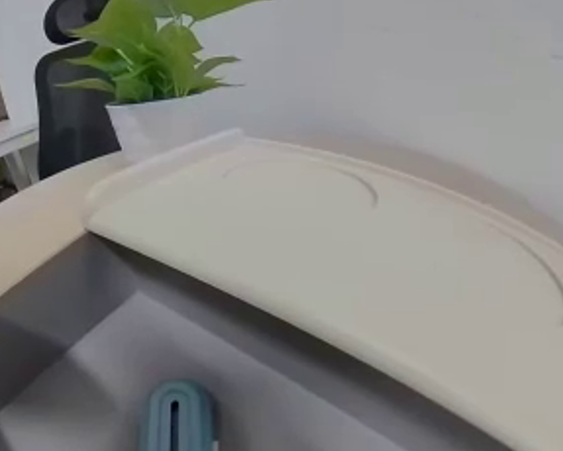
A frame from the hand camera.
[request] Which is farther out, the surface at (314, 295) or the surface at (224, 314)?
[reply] the surface at (224, 314)
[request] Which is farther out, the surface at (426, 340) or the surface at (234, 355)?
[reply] the surface at (234, 355)
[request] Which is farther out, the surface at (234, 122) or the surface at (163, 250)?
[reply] the surface at (234, 122)
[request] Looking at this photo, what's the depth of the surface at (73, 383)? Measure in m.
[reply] 0.107 m
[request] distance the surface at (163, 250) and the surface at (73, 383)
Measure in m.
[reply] 0.089 m
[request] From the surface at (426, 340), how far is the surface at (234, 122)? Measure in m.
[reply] 0.769 m
